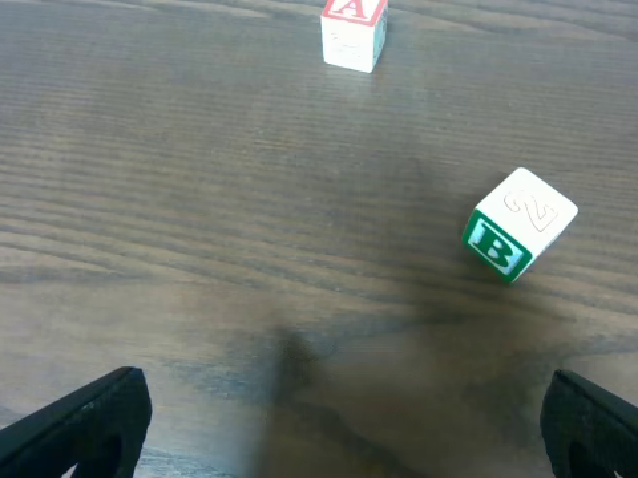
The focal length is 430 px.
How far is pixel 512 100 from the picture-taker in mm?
233

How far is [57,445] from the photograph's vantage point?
6.9 cm

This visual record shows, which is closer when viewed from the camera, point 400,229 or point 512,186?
point 512,186

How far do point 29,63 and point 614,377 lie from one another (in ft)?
1.15

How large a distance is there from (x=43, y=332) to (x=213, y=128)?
0.413 feet

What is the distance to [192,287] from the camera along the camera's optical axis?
19.5 cm

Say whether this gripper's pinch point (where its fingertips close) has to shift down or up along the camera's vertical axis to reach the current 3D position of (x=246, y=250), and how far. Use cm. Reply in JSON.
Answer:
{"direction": "up", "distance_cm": 2.9}

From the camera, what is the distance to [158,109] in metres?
0.24

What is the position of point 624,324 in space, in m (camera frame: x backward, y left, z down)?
(-0.175, -0.130, 0.036)

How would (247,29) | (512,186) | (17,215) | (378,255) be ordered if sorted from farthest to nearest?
(247,29) > (17,215) > (378,255) > (512,186)

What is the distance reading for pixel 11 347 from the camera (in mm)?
188

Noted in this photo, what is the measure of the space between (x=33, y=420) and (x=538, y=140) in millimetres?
234

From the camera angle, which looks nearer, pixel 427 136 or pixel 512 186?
pixel 512 186

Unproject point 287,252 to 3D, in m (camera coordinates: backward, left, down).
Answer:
(-0.200, 0.014, 0.006)

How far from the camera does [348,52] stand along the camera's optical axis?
9.45 inches

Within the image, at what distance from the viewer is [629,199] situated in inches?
7.91

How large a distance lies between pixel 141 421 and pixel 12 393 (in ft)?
0.40

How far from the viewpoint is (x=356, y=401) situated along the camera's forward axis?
0.554 ft

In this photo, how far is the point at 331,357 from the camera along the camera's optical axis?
177 millimetres

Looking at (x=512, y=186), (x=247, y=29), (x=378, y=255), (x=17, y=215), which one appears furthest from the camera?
(x=247, y=29)

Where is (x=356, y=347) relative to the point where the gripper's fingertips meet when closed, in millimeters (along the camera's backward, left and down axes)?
(-83, -12, 11)

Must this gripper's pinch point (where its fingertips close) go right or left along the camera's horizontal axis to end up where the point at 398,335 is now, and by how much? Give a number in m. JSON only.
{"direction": "right", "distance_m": 0.029}

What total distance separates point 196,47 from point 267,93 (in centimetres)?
6.1

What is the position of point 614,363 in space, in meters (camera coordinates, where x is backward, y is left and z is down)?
(-0.168, -0.121, 0.051)

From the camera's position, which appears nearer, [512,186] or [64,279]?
[512,186]

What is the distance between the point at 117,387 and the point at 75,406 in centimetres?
1.1

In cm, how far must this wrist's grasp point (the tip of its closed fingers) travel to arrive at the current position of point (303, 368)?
8.4
